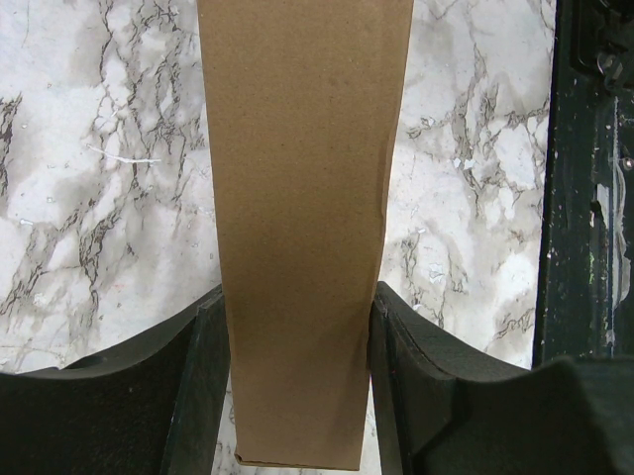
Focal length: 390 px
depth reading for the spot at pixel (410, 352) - 84mm
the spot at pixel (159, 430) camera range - 76mm
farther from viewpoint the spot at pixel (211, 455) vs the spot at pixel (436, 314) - the spot at pixel (436, 314)
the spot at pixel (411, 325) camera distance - 99mm
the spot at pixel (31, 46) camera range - 239mm
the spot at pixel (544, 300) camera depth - 299mm
